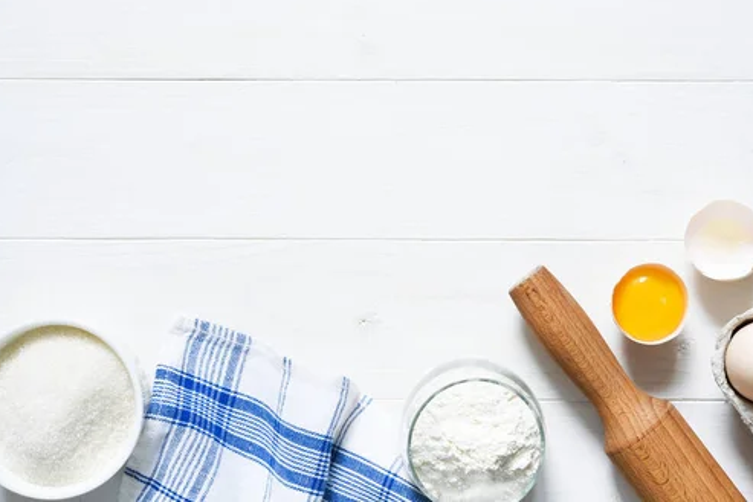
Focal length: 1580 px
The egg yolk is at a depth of 0.861 m.
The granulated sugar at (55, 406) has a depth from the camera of 0.821 m.
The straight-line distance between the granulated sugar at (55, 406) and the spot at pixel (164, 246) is 0.110 m.
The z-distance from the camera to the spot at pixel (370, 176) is 0.878 m.
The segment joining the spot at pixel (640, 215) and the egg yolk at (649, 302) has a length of 0.050 m.
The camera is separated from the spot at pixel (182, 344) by 0.858 m.
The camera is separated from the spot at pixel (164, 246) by 0.877 m.
